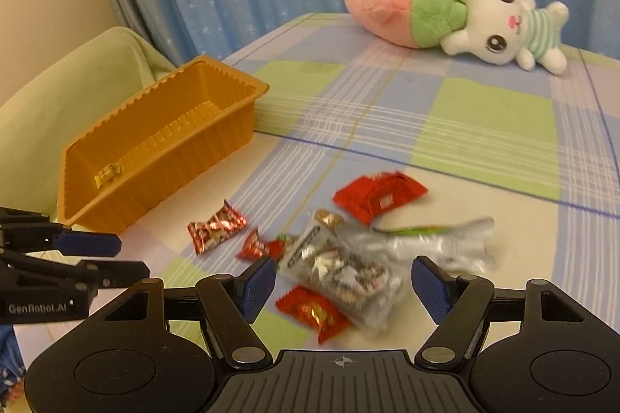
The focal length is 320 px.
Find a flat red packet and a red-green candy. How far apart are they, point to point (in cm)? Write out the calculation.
Flat red packet: at (381, 196), depth ≈ 25.9 cm
Red-green candy: at (259, 245), depth ≈ 24.5 cm
Offset in the image plane ≈ 10.3 cm
Depth offset = 25.9 - 24.5 = 1.4 cm
Total distance = √(offset in the image plane² + depth offset²) = √(10.3² + 1.4²) = 10.4 cm
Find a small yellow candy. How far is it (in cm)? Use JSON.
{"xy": [109, 174], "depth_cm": 36.8}
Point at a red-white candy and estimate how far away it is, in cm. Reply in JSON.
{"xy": [216, 227], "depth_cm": 27.2}
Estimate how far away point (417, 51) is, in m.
0.47
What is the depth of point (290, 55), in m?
0.54
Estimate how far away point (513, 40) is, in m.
0.37
